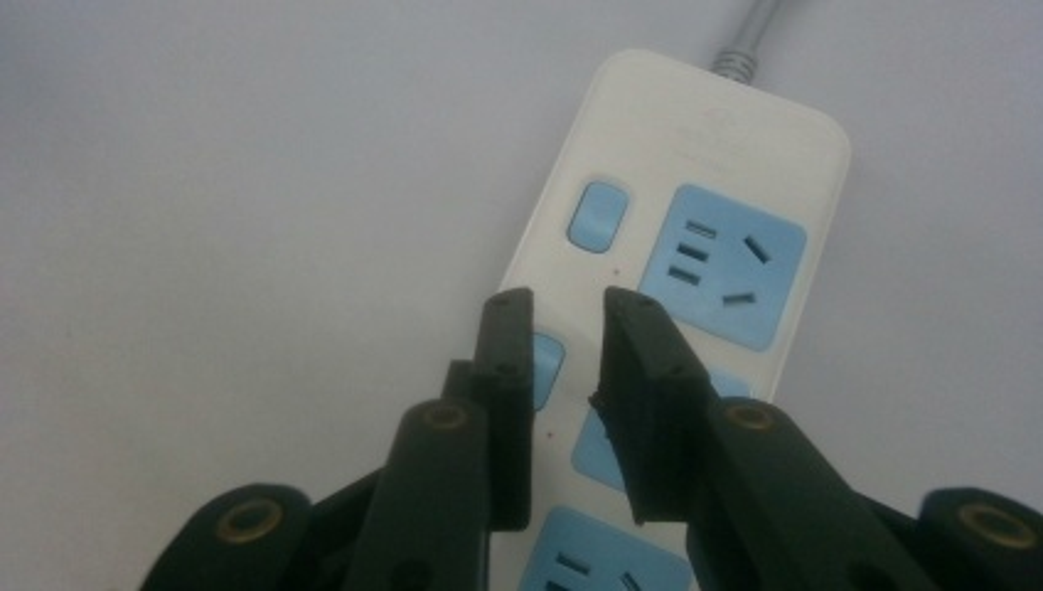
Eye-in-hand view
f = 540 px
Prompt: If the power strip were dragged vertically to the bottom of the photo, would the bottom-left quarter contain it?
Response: no

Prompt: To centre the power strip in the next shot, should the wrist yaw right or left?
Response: right

